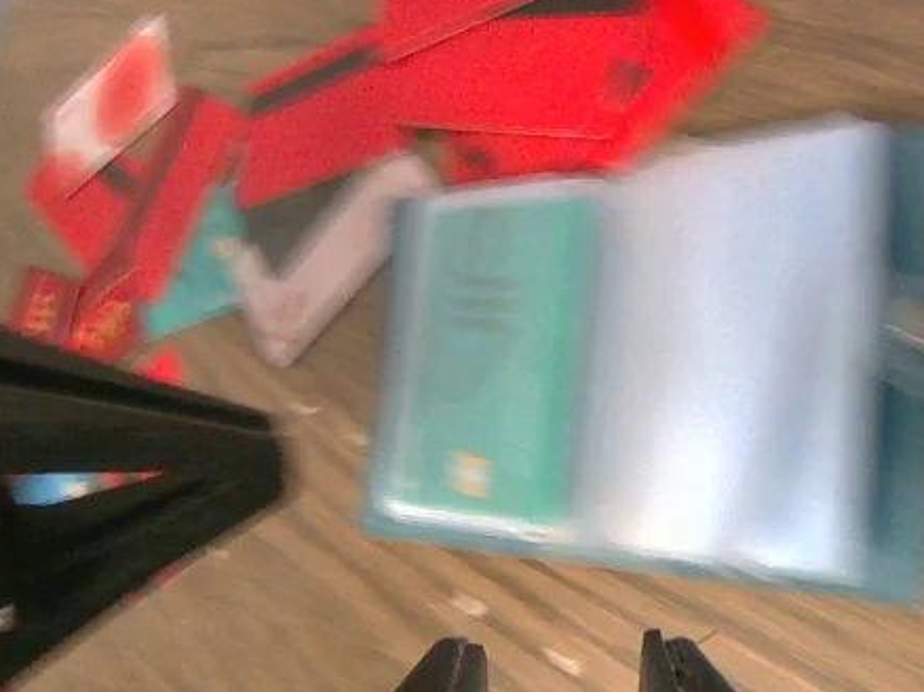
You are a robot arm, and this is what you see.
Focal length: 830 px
A mislabeled point sits on the teal card near column 503, row 290 although it was supposed to mark the red VIP card near column 321, row 125. Is the mistake an offset to the left or right?
(A) left (B) right
B
Is it wrong to say the teal card near column 503, row 290 isn't to the left of the red VIP card near column 321, row 125?
(A) no (B) yes
A
